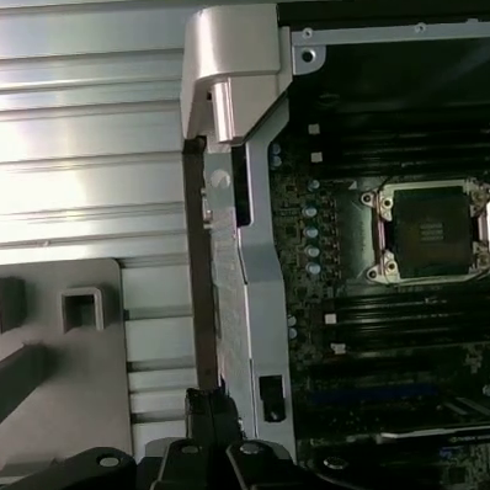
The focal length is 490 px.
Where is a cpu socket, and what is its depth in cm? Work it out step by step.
Location: (429, 233)
Endpoints: (373, 235), (487, 228)
Size in the image = √((487 − 373)² + (235 − 228)²) = 114 px
Actual size ≈ 8.4 cm
Distance from the camera = focal length × actual size / size in the image = 490 × 8.4 / 114 = 36.1 cm
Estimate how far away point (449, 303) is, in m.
0.359
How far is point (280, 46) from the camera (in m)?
0.209
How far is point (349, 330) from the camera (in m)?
0.354
